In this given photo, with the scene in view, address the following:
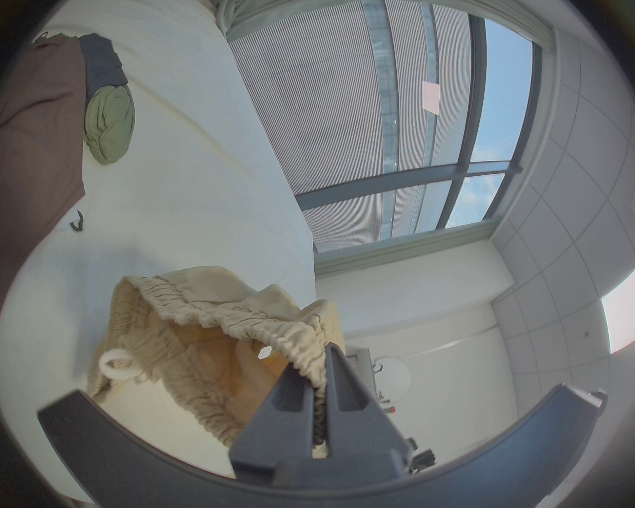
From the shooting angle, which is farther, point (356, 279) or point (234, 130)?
point (356, 279)

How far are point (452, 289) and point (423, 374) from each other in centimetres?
129.0

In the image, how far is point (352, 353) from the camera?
226.6 centimetres

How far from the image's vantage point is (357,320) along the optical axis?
1.982 m

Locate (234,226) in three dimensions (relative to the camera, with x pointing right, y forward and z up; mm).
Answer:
(-246, 485, 82)

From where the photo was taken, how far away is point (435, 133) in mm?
1080

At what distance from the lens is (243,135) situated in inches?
23.81

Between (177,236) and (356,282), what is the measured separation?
208.1 centimetres

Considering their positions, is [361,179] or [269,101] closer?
[269,101]

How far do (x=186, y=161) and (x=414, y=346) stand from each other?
2.941m

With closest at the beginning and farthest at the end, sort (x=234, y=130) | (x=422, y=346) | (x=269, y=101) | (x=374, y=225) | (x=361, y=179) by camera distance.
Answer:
1. (x=234, y=130)
2. (x=269, y=101)
3. (x=361, y=179)
4. (x=374, y=225)
5. (x=422, y=346)

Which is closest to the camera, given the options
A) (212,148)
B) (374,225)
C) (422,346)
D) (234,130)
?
(212,148)

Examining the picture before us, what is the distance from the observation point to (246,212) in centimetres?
57.3

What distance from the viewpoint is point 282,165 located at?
1.283 m

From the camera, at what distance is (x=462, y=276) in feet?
6.152

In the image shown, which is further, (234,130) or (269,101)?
(269,101)

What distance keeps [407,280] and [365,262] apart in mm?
586

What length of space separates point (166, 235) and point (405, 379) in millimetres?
2950

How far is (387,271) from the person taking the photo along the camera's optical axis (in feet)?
7.066

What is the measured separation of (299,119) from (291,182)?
20.71 inches

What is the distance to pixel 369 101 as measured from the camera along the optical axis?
0.909 m

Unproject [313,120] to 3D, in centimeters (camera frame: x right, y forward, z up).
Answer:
(-2.8, 101.5, 90.3)

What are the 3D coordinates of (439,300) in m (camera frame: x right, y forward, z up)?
(1.481, 1.840, -0.563)
